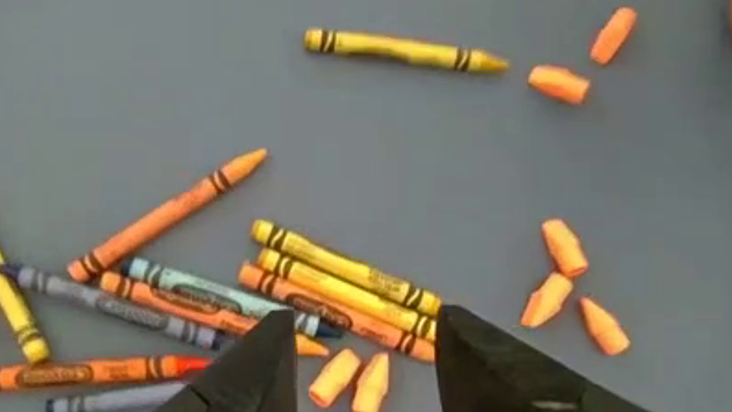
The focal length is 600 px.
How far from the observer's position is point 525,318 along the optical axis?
254 millimetres

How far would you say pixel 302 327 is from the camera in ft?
0.77

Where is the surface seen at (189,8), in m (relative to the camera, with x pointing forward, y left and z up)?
(0.266, 0.079, 0.088)

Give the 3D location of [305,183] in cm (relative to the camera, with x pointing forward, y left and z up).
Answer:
(25.6, 2.6, 0.9)

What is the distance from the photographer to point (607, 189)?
278 millimetres

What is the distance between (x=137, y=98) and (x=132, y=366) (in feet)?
0.37

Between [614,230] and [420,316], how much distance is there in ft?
0.32

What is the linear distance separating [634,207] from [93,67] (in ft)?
0.80

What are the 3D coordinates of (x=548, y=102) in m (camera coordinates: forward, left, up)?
(0.284, -0.081, 0.046)

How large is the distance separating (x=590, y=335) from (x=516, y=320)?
3.2 centimetres

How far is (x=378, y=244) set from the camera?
0.25 meters

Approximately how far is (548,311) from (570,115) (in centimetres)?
9.2

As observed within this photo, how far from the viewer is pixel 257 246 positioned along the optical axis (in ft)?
0.80

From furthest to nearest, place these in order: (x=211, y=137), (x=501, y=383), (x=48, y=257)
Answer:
(x=211, y=137) → (x=48, y=257) → (x=501, y=383)

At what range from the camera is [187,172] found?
248mm

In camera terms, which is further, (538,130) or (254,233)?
(538,130)

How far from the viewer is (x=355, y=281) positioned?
0.24 meters

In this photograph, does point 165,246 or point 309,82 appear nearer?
point 165,246

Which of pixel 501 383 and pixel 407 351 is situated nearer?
pixel 501 383

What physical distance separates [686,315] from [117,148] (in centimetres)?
25.3

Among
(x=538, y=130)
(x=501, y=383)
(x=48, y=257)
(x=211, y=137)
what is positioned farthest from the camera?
(x=538, y=130)

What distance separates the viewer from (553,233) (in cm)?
26.4

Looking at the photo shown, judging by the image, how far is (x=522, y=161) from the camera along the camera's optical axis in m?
0.28
